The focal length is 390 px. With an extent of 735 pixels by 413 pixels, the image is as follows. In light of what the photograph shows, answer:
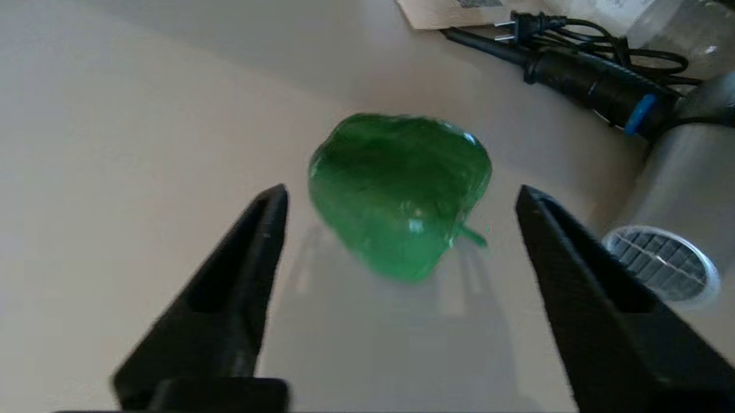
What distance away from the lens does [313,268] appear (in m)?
0.201

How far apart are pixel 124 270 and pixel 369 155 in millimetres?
131

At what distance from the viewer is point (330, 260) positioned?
0.205m

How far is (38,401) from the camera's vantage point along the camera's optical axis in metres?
0.152

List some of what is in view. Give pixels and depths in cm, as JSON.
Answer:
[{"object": "green bell pepper", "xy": [401, 192], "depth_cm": 15.9}]

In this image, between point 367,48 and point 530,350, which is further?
point 367,48

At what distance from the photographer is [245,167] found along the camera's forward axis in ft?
0.769

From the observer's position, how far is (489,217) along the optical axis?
0.234 m

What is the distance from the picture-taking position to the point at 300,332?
181 millimetres

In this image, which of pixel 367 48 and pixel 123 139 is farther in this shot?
pixel 367 48

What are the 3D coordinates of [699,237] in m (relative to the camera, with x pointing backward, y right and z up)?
(-0.172, 0.151, -0.014)

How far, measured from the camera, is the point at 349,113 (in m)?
0.276

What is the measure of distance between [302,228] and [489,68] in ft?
0.740

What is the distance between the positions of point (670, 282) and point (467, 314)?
4.00 inches

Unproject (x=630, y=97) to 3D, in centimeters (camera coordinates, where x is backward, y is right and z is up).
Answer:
(-27.5, 19.0, 7.9)

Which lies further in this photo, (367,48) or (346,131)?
(367,48)

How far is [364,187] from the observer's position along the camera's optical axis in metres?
0.164

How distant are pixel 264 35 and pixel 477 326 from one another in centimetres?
27.7
